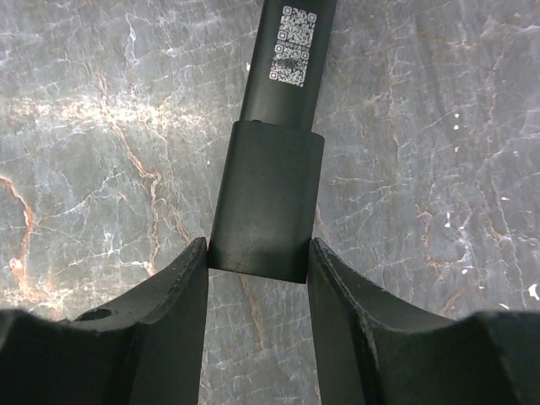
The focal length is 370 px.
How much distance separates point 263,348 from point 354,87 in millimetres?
160

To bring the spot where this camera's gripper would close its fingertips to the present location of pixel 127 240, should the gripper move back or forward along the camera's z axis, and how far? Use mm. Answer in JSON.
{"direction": "forward", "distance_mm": 44}

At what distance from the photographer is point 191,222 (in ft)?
0.652

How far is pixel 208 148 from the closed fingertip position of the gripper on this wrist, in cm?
7.5

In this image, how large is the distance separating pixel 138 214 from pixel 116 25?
0.334 feet

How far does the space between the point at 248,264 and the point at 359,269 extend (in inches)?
4.03

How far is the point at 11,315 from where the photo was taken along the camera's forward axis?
0.116 feet

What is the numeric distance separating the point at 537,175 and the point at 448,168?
6.4 cm

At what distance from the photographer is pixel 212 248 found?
0.450 ft

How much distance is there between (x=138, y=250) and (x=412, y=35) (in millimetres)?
204

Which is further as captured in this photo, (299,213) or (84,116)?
(84,116)

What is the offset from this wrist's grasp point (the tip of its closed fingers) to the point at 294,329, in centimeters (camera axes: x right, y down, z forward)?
(1.8, 5.5, 5.9)

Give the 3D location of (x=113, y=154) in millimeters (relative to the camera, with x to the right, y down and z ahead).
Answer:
(-83, -25, 192)

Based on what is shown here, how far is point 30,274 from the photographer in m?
0.184

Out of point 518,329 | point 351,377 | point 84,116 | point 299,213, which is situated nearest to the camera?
point 518,329

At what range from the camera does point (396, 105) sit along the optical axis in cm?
22.0

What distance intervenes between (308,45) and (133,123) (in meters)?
0.102

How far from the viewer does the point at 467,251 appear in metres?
0.228

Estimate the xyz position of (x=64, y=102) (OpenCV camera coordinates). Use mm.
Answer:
(-108, -52, 188)

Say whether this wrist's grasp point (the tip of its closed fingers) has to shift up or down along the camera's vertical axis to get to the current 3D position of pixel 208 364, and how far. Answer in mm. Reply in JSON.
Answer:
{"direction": "down", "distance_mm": 73}

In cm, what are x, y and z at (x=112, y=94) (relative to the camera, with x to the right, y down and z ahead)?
(-8.4, -5.8, 19.2)

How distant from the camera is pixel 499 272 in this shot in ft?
0.762

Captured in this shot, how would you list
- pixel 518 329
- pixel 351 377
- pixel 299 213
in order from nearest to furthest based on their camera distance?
pixel 518 329
pixel 351 377
pixel 299 213

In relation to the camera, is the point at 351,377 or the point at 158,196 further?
the point at 158,196

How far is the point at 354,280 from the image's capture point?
98 mm

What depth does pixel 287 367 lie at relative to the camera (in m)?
0.208

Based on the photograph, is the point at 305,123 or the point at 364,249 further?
the point at 364,249
